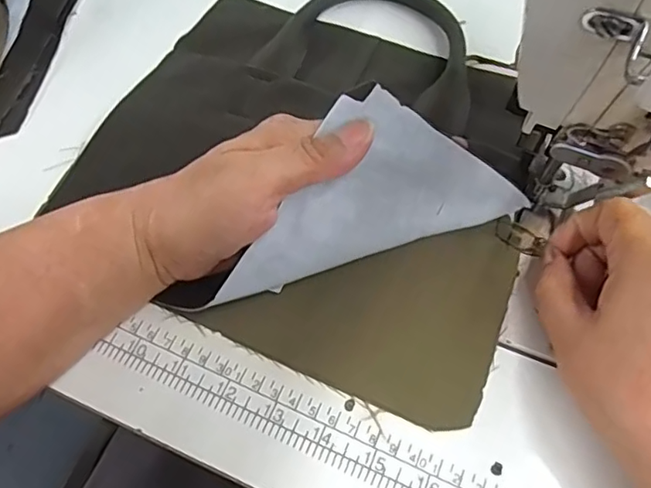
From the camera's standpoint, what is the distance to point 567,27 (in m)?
0.175

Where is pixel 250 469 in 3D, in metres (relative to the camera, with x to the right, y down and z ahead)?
(-0.034, 0.100, 0.253)

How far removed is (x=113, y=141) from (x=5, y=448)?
86.8 cm

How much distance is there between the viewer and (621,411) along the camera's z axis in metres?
0.219

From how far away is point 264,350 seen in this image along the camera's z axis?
277 mm

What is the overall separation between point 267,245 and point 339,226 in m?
0.037

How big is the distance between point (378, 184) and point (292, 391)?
107 millimetres

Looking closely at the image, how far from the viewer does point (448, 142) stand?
26.4cm

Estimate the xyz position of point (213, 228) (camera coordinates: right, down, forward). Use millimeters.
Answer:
(-47, -7, 235)

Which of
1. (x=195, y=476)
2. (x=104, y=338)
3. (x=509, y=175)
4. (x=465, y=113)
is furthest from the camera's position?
(x=195, y=476)

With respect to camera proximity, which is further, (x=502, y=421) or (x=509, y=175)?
(x=509, y=175)

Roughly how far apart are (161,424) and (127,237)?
0.089 metres

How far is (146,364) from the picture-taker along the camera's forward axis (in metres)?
0.275

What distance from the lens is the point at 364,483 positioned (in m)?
0.251

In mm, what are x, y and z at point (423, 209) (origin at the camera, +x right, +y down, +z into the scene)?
(49, -17, 284)

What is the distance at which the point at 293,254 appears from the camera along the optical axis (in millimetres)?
272

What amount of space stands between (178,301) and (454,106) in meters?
0.197

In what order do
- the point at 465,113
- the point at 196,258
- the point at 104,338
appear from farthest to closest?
the point at 465,113 > the point at 104,338 > the point at 196,258

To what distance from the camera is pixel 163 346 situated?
0.279 meters

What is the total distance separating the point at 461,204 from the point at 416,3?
168mm

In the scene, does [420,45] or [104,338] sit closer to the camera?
[104,338]

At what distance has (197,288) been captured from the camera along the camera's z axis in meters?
0.284

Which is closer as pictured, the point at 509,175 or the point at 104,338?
the point at 104,338
